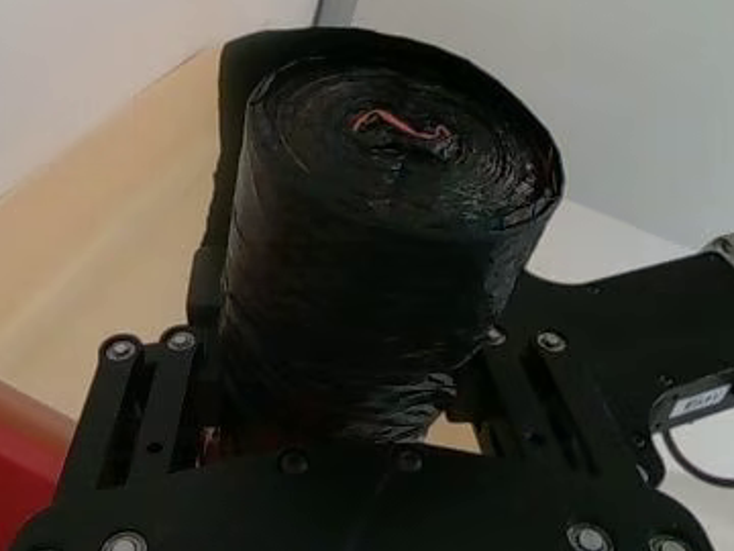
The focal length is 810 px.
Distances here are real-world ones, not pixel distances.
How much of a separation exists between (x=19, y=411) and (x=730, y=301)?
0.25m

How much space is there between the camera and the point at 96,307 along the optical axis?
18.36 inches

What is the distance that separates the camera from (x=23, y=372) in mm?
413

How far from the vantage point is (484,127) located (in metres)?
0.14

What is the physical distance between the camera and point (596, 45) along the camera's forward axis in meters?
0.77

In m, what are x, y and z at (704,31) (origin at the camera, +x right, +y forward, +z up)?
(0.311, 0.743, 0.225)

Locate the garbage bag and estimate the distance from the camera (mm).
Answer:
[380,247], 114 mm

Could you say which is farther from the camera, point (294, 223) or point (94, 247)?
point (94, 247)

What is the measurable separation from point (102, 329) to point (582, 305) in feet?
0.99

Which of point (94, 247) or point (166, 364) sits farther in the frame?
point (94, 247)

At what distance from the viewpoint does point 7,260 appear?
1.268ft

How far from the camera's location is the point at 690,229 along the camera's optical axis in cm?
83.4

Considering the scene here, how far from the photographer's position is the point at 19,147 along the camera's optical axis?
369 millimetres

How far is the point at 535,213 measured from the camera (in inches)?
4.77

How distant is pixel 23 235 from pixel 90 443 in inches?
11.70

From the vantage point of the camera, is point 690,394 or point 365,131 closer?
point 365,131

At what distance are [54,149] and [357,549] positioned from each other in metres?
0.36

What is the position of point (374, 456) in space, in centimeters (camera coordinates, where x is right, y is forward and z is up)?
(0.1, 12.2, -2.6)
